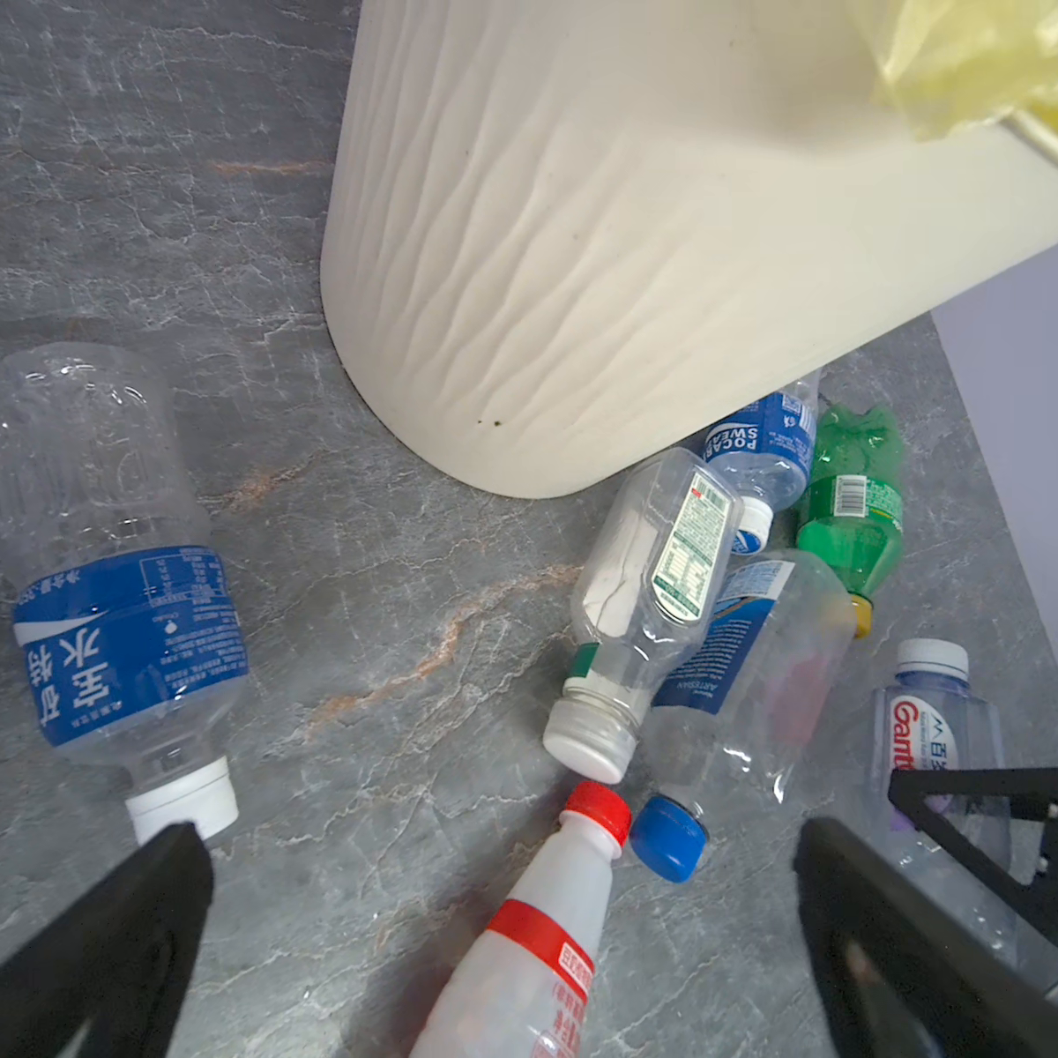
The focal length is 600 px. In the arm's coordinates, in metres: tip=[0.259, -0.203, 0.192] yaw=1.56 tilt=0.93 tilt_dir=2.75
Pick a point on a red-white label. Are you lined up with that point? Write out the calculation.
Red-white label: pixel (521, 923)
Spot straight below the gripper: (286, 810)
Error right in the picture ≈ 0.089 m
Error up in the picture ≈ -0.040 m
Picture right, in the arm's axes = (cos(yaw), sin(yaw)) = (cos(1.56), sin(1.56)) = (0.011, 1.000)
Picture up, in the arm's axes = (-sin(yaw), cos(yaw)) = (-1.000, 0.011)
Move = error right × picture right + error up × picture up = 0.089 × (0.011, 1.000) + (-0.040) × (-1.000, 0.011) = (0.041, 0.089) m
New position = tip + move = (0.259, -0.203) + (0.041, 0.089) = (0.300, -0.114) m
Distance to move = √(0.041² + 0.089²) = 0.098 m
Lined up (within 0.02 m)? 0.098 ≥ 0.02, so no
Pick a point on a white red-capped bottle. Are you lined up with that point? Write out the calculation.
White red-capped bottle: pixel (510, 1004)
Spot straight below the gripper: (286, 810)
Error right in the picture ≈ 0.078 m
Error up in the picture ≈ -0.061 m
Picture right, in the arm's axes = (cos(yaw), sin(yaw)) = (cos(1.56), sin(1.56)) = (0.011, 1.000)
Picture up, in the arm's axes = (-sin(yaw), cos(yaw)) = (-1.000, 0.011)
Move = error right × picture right + error up × picture up = 0.078 × (0.011, 1.000) + (-0.061) × (-1.000, 0.011) = (0.062, 0.077) m
New position = tip + move = (0.259, -0.203) + (0.062, 0.077) = (0.321, -0.126) m
Distance to move = √(0.062² + 0.077²) = 0.099 m
Lined up (within 0.02 m)? 0.099 ≥ 0.02, so no
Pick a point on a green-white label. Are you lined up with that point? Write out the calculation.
Green-white label: pixel (698, 541)
Spot straight below the gripper: (286, 810)
Error right in the picture ≈ 0.180 m
Error up in the picture ≈ 0.115 m
Picture right, in the arm's axes = (cos(yaw), sin(yaw)) = (cos(1.56), sin(1.56)) = (0.011, 1.000)
Picture up, in the arm's axes = (-sin(yaw), cos(yaw)) = (-1.000, 0.011)
Move = error right × picture right + error up × picture up = 0.180 × (0.011, 1.000) + 0.115 × (-1.000, 0.011) = (-0.113, 0.181) m
New position = tip + move = (0.259, -0.203) + (-0.113, 0.181) = (0.146, -0.022) m
Distance to move = √((-0.113)² + 0.181²) = 0.213 m
Lined up (within 0.02 m)? 0.213 ≥ 0.02, so no
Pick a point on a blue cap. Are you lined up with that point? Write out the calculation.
Blue cap: pixel (668, 839)
Spot straight below the gripper: (286, 810)
Error right in the picture ≈ 0.160 m
Error up in the picture ≈ -0.014 m
Picture right, in the arm's axes = (cos(yaw), sin(yaw)) = (cos(1.56), sin(1.56)) = (0.011, 1.000)
Picture up, in the arm's axes = (-sin(yaw), cos(yaw)) = (-1.000, 0.011)
Move = error right × picture right + error up × picture up = 0.160 × (0.011, 1.000) + (-0.014) × (-1.000, 0.011) = (0.016, 0.160) m
New position = tip + move = (0.259, -0.203) + (0.016, 0.160) = (0.275, -0.043) m
Distance to move = √(0.016² + 0.160²) = 0.161 m
Lined up (within 0.02 m)? 0.161 ≥ 0.02, so no
